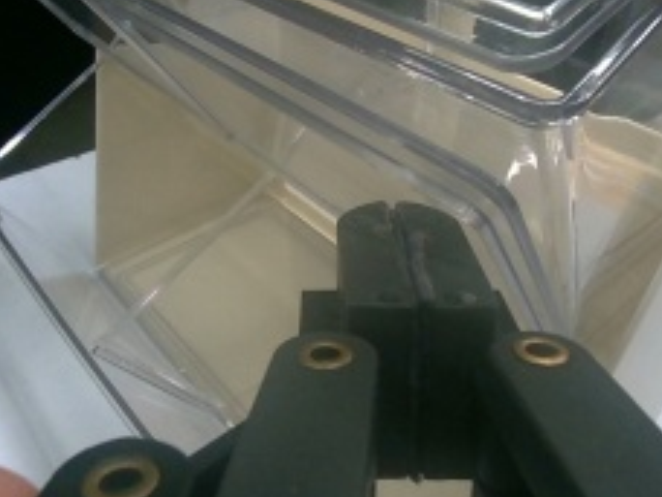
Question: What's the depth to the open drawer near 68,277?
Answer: 0.348 m.

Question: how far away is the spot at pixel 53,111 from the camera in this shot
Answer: 0.289 m.

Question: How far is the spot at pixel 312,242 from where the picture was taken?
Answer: 0.370 m.

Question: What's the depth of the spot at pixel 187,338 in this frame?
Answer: 0.314 m.

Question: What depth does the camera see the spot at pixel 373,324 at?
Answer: 0.089 m.

